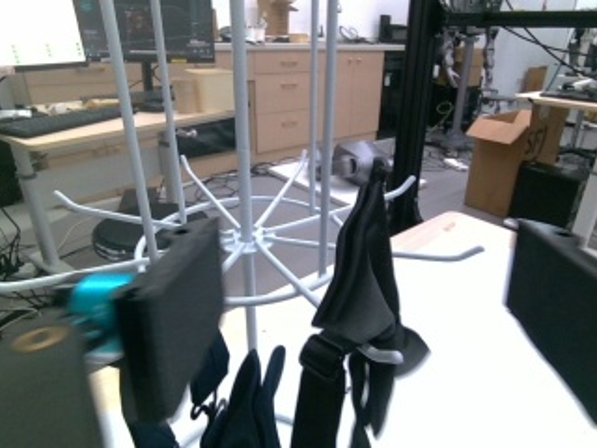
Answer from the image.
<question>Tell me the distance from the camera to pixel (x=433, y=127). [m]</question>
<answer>3.51 m</answer>
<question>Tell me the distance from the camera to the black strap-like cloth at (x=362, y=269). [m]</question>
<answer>0.12 m</answer>
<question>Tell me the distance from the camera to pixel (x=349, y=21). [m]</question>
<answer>3.41 m</answer>
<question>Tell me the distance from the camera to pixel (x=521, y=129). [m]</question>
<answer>1.98 m</answer>
